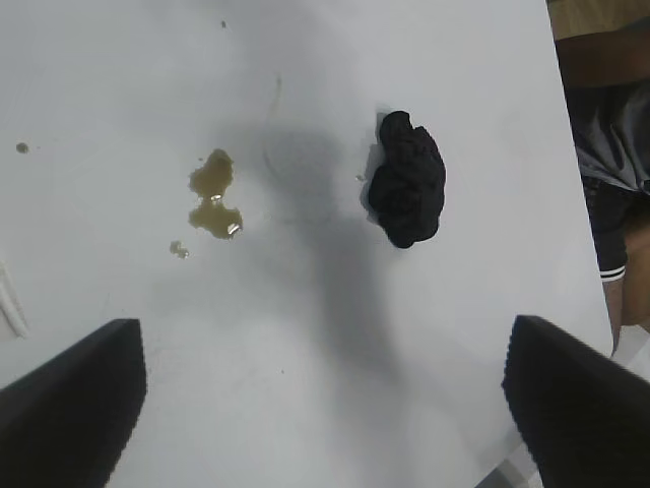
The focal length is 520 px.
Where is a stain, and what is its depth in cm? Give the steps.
Pixel: (210, 180)
Edge pixels: (215, 149), (215, 236)
Size in the image = 236 - 149 = 87 px
Real size: about 6.3 cm
Depth = focal length * real size / size in the image = 520 * 6.3 / 87 = 37.7 cm
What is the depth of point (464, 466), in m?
0.541
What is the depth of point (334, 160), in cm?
43.9
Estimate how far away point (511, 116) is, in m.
0.603
